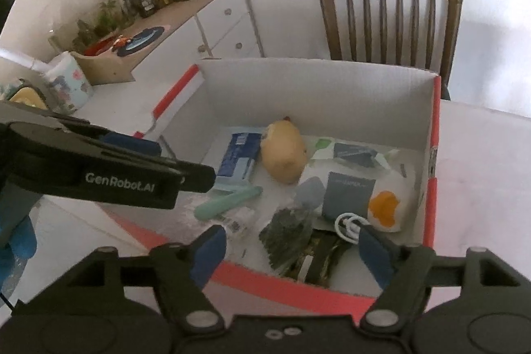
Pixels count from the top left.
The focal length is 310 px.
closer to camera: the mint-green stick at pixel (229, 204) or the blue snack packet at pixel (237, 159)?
Closer: the mint-green stick
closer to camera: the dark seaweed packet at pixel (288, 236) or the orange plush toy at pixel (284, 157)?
Closer: the dark seaweed packet
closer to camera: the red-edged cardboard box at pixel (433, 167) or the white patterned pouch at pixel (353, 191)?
Closer: the red-edged cardboard box
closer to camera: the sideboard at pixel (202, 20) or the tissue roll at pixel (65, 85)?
Closer: the tissue roll
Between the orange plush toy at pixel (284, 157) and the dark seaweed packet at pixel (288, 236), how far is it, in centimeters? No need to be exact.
~9 cm
